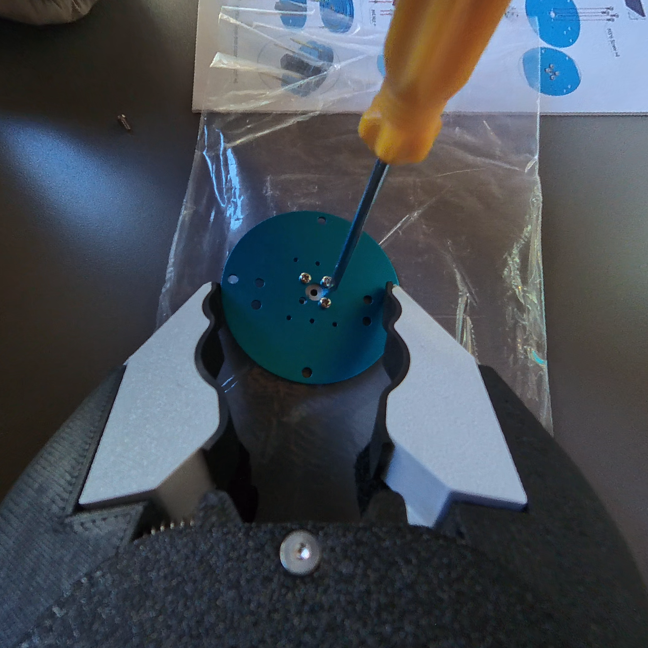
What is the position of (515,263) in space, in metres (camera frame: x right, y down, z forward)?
(0.091, -0.030, 0.166)

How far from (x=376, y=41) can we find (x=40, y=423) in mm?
258

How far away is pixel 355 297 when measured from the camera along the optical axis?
148 millimetres

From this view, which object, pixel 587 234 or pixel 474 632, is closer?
pixel 474 632

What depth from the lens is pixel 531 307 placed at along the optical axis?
16.1 cm

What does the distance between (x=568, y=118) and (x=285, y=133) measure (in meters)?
0.16

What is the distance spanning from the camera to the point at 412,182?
17.3cm

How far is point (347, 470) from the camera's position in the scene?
5.35 inches

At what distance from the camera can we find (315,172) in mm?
170

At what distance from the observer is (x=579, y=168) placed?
184mm

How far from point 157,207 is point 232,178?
0.04 metres

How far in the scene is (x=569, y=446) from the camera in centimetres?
14.6

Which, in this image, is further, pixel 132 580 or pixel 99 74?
pixel 99 74

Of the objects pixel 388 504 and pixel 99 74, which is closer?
pixel 388 504

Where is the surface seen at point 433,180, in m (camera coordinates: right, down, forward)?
(0.055, -0.074, 0.174)

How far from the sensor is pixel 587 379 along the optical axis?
154 mm

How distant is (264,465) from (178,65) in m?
0.21

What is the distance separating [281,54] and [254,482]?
22.2 centimetres

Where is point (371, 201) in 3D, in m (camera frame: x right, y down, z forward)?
(0.014, -0.036, 0.098)

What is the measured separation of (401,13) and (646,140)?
22.0 cm

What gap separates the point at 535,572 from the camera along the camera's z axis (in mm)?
53
